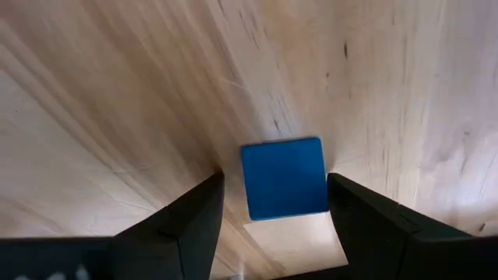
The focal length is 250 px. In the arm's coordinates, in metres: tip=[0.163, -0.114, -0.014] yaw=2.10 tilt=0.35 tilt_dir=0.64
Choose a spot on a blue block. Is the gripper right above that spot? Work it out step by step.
Blue block: pixel (282, 164)
Going straight down, the gripper lands at: (278, 183)
Offset right in the picture: about 0.000 m
Offset up in the picture: about 0.015 m
Picture right, in the arm's axes = (cos(yaw), sin(yaw)) = (cos(2.10), sin(2.10)) = (-0.505, 0.863)
Picture up, in the arm's axes = (-sin(yaw), cos(yaw)) = (-0.863, -0.505)
Move = offset right * picture right + offset up * picture up = 0.000 * (-0.505, 0.863) + 0.015 * (-0.863, -0.505) = (-0.013, -0.008) m
Goal = tip + move = (0.163, -0.114) + (-0.013, -0.008) = (0.150, -0.122) m
Distance to move = sqrt((-0.013)^2 + (-0.008)^2) = 0.015 m
Lined up (within 0.02 m)? 0.015 < 0.02, so yes
